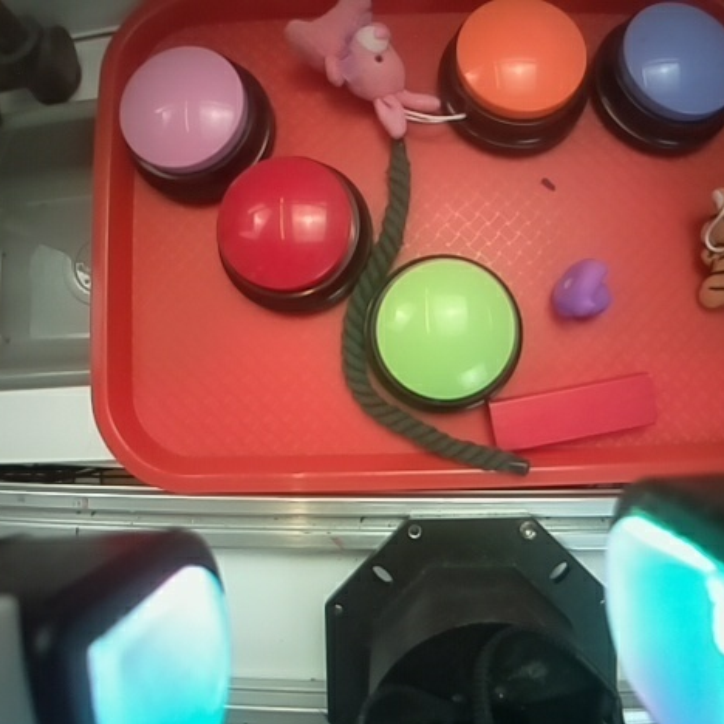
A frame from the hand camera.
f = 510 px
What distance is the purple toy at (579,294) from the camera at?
26.7 cm

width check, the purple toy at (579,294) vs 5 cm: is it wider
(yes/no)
No

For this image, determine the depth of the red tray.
29.0 cm

